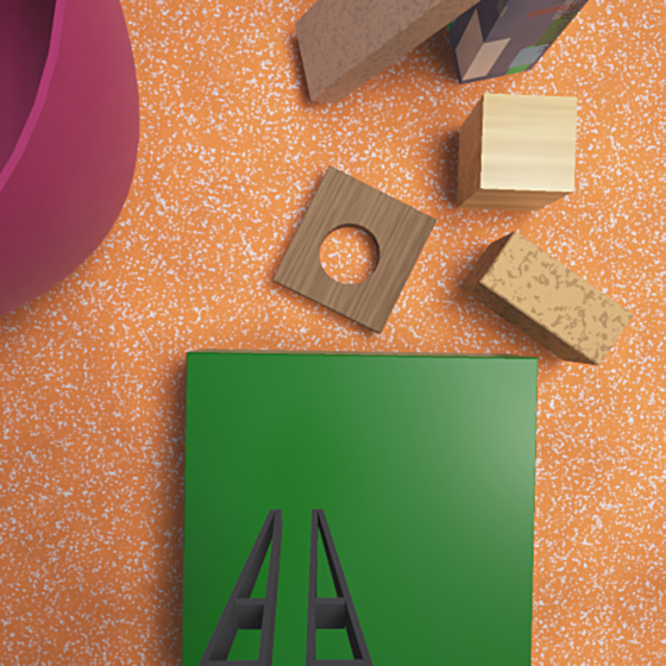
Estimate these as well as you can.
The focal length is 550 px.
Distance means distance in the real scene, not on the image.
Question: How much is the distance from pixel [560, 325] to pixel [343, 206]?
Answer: 0.121 m

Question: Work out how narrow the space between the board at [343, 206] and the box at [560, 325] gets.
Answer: 0.028 m

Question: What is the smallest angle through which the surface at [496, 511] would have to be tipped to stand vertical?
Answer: 90°

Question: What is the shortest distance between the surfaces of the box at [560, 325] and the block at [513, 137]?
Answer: 0.018 m

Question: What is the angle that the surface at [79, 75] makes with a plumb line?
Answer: 1°

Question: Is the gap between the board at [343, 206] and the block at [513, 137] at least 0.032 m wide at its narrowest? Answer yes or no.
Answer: no

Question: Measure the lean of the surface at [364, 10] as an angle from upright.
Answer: 38°

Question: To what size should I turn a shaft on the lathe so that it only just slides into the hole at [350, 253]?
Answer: 0.031 m

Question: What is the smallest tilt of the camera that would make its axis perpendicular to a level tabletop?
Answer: 2°

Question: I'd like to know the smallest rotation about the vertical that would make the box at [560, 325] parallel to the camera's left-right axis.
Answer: 35°

